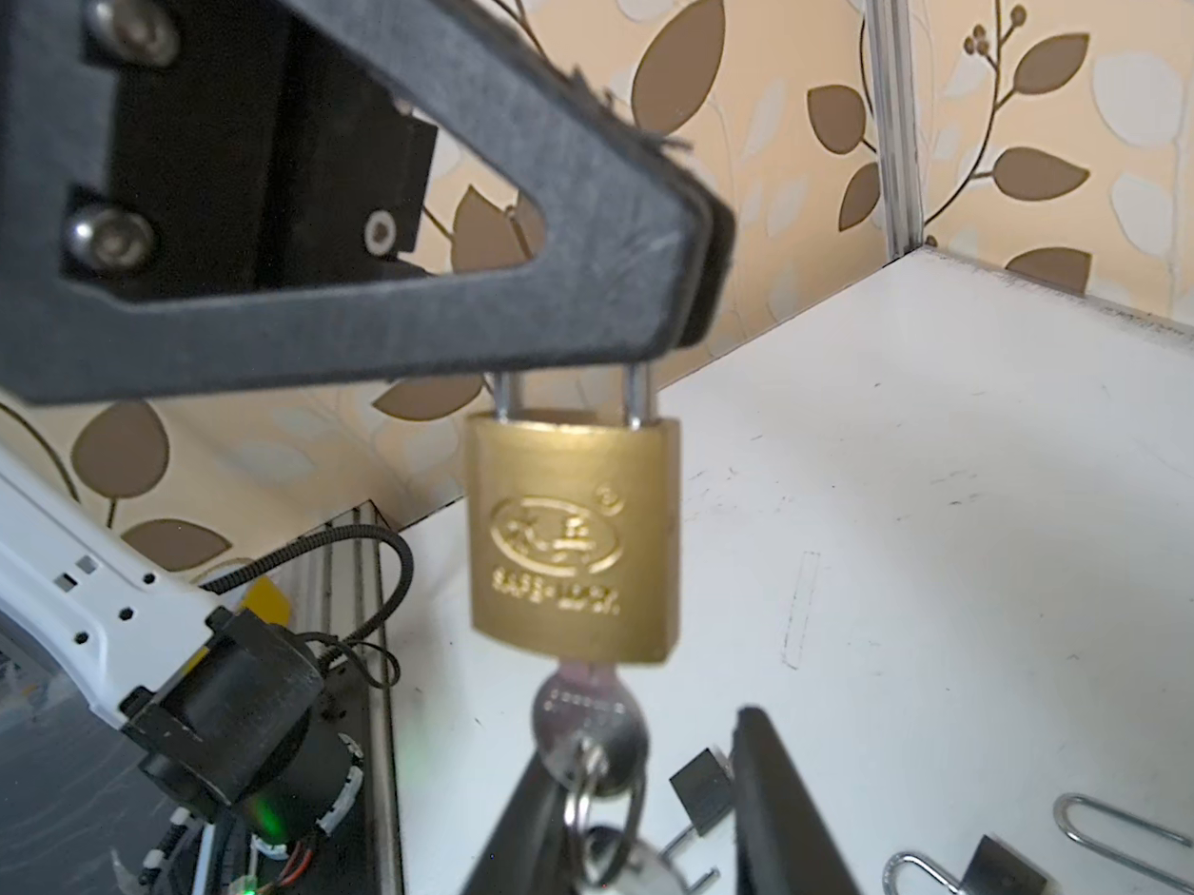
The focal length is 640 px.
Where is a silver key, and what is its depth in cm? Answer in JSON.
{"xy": [584, 710], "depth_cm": 7.4}
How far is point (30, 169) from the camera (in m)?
0.067
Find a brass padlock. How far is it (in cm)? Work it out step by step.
Pixel: (572, 484)
Edges: (571, 413), (575, 660)
Size in the image = √((575 - 571)² + (660 - 413)²) = 247 px
Physical size ≈ 2.5 cm
Distance from the camera = focal length × physical size / size in the image = 640 × 2.5 / 247 = 6.5 cm
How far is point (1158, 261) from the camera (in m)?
0.584
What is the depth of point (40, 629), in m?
0.305
